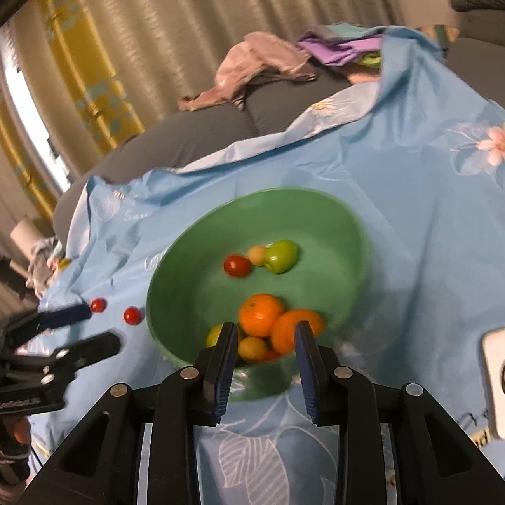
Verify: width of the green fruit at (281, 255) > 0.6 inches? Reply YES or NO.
YES.
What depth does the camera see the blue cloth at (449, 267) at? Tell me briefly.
Depth: 7.9 inches.
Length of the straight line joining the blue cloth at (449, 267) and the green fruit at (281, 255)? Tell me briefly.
Estimated: 7.3 inches.
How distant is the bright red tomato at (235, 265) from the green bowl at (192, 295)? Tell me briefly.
That's roughly 2.4 inches.
